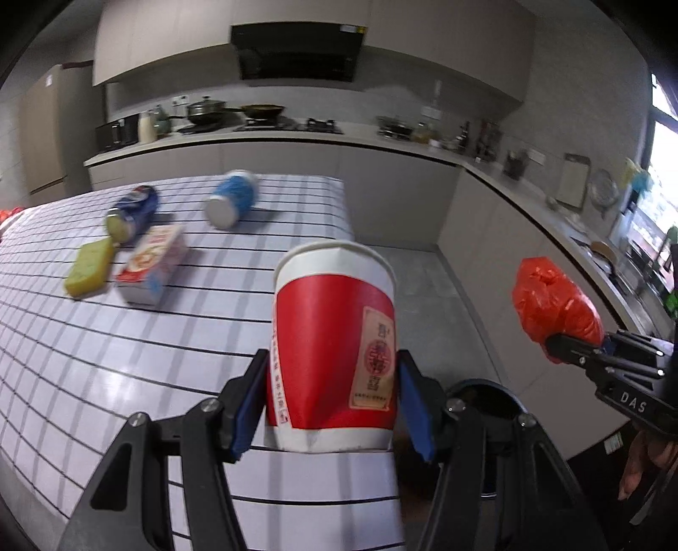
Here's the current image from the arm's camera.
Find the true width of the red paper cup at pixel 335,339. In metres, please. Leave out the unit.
0.047

